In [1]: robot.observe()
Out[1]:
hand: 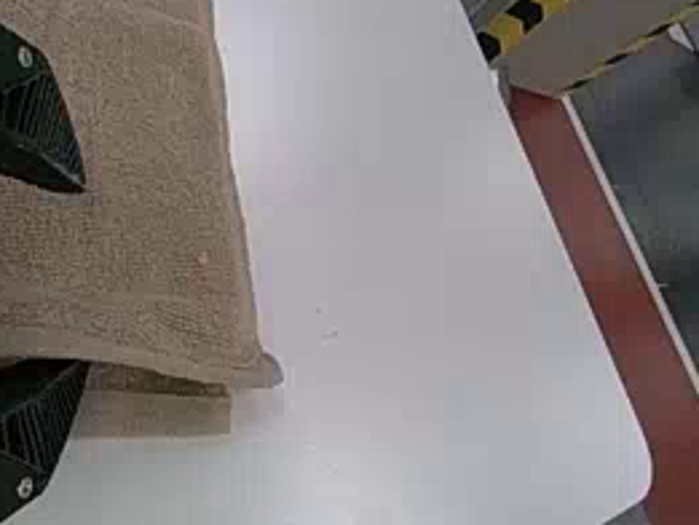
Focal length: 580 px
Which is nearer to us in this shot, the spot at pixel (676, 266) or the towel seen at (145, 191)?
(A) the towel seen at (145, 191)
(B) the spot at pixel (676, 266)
A

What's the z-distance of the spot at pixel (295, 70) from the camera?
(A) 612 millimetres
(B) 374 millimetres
B

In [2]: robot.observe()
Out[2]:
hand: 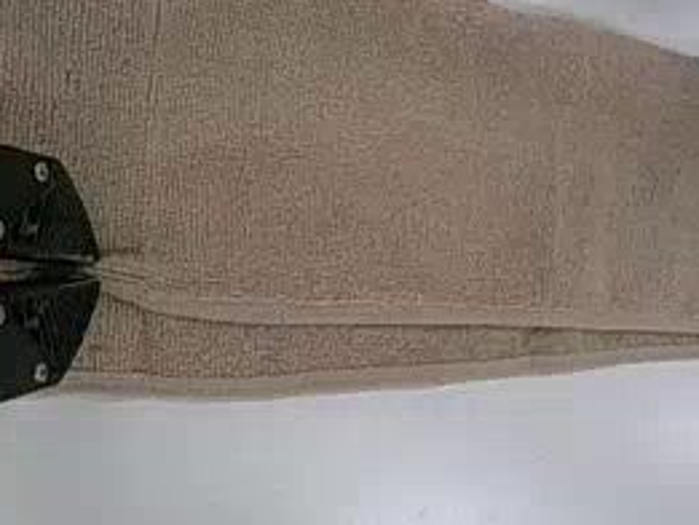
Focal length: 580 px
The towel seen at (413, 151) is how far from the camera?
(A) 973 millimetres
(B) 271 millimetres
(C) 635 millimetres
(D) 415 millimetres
B

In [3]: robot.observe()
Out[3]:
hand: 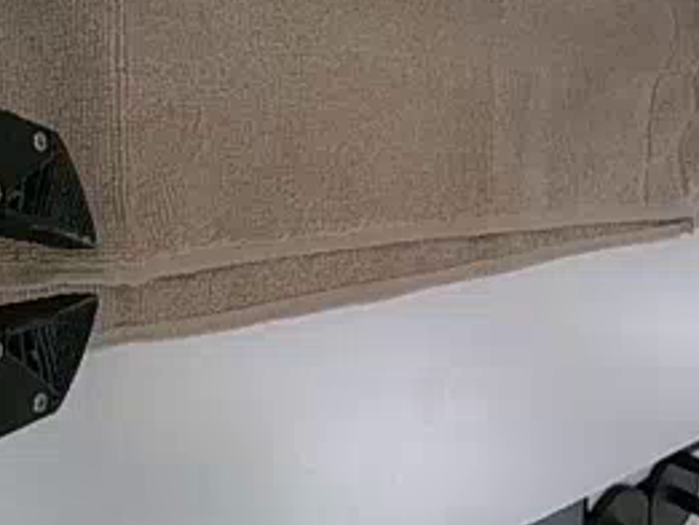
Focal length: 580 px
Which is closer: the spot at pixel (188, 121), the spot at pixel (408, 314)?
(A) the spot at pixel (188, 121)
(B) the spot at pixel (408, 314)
A

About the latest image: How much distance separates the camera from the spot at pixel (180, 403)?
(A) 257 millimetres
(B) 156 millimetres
A

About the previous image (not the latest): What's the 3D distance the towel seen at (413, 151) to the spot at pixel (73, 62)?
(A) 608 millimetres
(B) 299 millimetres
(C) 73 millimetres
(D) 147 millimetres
D

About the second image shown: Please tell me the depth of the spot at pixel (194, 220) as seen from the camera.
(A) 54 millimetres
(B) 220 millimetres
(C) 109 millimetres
B

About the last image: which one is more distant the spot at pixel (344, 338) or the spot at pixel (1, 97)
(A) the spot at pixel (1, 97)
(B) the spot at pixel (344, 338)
B

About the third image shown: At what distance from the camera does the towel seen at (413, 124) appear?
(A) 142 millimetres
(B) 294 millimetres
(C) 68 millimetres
B

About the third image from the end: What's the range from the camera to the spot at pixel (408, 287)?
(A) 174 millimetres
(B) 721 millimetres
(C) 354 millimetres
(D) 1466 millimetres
C

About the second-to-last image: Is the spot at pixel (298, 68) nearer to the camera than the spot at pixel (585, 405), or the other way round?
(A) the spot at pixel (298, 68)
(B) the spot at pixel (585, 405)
A

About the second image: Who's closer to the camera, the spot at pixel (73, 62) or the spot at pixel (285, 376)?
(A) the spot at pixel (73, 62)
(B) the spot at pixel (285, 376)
A

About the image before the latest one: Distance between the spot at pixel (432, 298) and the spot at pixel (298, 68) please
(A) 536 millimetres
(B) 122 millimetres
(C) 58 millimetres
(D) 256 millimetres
B

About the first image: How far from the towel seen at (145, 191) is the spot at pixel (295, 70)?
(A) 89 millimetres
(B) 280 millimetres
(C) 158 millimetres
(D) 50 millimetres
C

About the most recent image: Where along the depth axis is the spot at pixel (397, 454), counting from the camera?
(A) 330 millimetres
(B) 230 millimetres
A

